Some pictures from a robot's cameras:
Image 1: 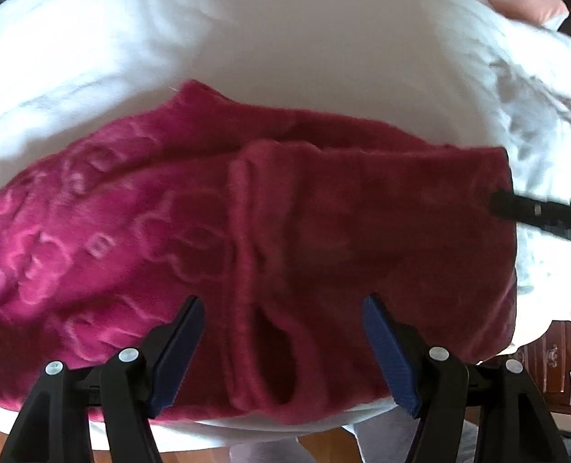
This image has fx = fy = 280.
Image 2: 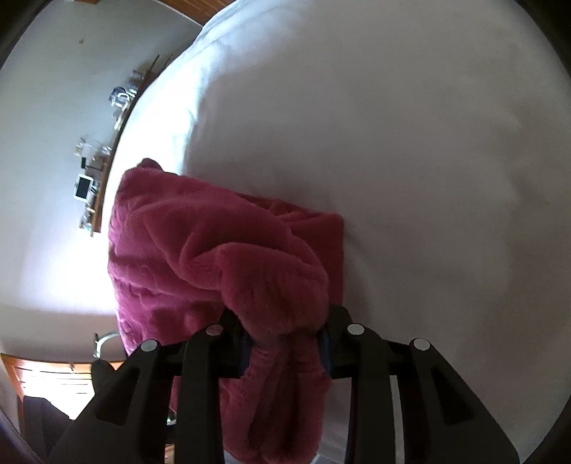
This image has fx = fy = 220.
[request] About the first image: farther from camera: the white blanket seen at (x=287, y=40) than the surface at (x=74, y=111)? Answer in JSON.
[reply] {"result": true}
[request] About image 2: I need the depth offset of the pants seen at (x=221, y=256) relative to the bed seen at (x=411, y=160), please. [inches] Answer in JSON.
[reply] {"result_in": -1.3}
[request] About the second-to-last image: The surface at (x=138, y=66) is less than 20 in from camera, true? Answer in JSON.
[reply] {"result": true}
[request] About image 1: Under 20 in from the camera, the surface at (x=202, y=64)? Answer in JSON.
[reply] {"result": true}
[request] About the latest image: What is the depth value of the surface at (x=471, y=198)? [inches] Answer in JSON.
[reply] {"result_in": 4.0}
